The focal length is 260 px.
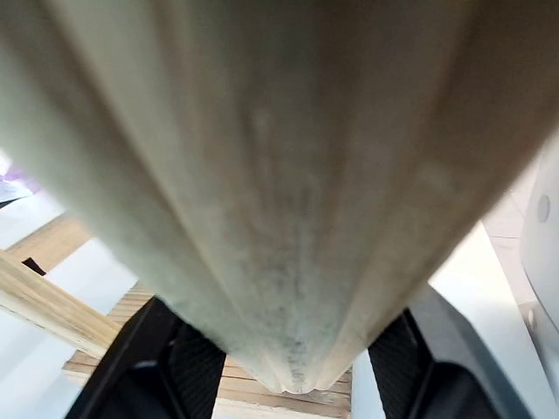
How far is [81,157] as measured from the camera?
0.123ft

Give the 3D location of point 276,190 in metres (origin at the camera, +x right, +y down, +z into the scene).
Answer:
(-0.002, -0.005, 0.039)

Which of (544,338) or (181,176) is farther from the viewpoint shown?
(544,338)

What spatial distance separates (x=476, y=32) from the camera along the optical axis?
3.1 cm

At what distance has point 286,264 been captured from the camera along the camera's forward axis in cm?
4.8

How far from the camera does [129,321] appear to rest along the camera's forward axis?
0.201 ft

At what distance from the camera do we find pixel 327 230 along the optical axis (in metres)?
0.043

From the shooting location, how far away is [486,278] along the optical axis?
10.86 inches

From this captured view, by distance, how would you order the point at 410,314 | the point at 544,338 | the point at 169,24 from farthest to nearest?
the point at 544,338 → the point at 410,314 → the point at 169,24

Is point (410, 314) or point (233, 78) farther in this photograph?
point (410, 314)

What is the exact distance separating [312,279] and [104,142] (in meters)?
0.040

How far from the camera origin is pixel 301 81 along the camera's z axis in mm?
32

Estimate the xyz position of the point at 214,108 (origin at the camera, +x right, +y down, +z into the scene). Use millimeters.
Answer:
(-9, -15, 34)

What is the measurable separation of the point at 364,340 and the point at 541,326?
24.7 cm

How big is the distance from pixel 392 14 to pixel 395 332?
6.1 centimetres

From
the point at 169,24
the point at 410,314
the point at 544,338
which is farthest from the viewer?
the point at 544,338

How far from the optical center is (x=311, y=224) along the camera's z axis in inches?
1.67

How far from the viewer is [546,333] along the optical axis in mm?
210

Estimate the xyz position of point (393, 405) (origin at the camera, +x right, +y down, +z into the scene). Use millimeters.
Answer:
(27, 46, 67)

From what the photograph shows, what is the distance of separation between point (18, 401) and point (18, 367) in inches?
1.64

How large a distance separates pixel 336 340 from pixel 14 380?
0.339 meters
